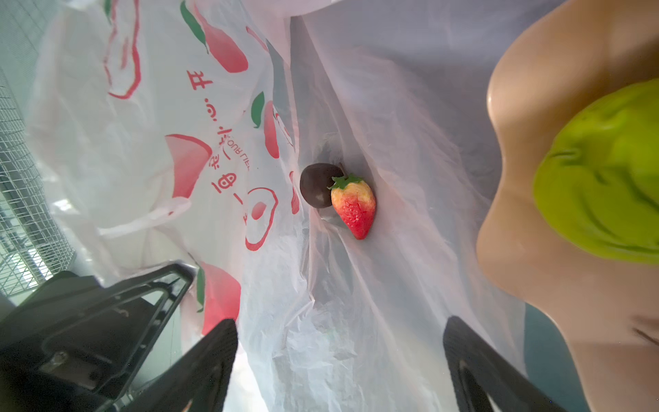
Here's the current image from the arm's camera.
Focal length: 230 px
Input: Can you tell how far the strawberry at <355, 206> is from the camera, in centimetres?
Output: Close to 26.9 cm.
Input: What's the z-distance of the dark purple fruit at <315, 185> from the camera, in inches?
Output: Approximately 11.6 in.
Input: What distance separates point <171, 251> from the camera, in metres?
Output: The depth is 0.145 m.
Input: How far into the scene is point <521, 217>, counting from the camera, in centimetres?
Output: Looks like 13.4 cm.
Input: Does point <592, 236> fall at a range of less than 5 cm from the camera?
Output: no
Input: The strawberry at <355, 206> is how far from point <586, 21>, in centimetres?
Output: I'd say 20.7 cm.
